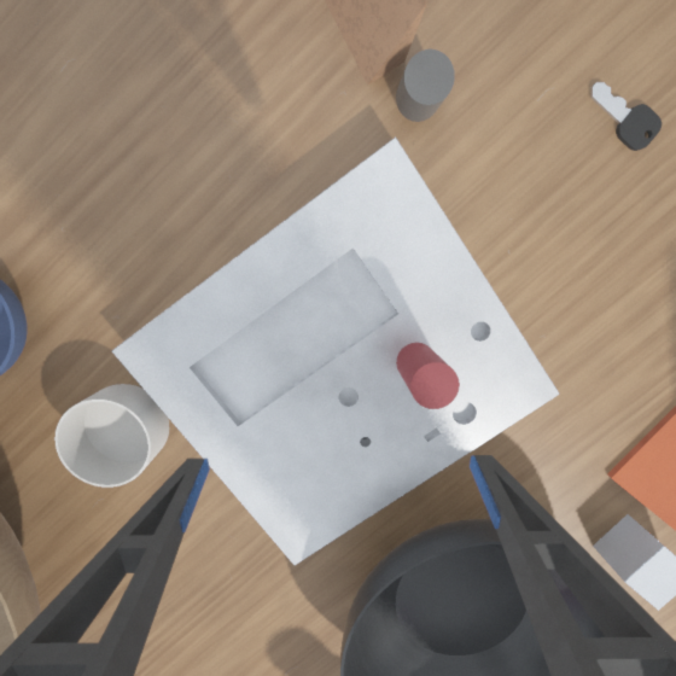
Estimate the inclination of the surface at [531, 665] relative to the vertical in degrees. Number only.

53

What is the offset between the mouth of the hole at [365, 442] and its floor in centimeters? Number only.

0.9

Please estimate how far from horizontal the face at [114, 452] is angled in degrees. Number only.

1

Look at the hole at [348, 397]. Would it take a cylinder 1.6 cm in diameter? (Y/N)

N.

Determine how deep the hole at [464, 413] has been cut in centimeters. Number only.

0.5

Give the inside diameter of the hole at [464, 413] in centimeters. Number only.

1.3

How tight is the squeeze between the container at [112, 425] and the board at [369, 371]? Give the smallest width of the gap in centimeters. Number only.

0.7

